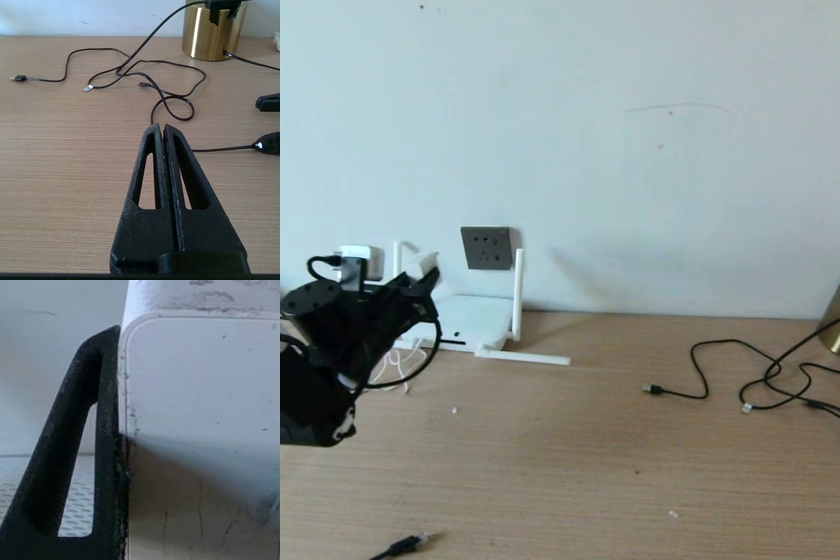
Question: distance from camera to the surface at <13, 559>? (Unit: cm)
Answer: 8.1cm

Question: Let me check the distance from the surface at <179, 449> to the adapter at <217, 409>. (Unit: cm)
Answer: 1.0cm

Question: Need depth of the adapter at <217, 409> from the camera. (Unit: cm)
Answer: 10.0cm

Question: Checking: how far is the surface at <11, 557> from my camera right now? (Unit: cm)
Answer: 8.1cm

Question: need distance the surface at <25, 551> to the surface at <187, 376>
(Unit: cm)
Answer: 3.6cm

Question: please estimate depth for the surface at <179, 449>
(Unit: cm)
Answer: 10.5cm

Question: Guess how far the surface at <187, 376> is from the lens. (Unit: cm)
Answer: 9.7cm

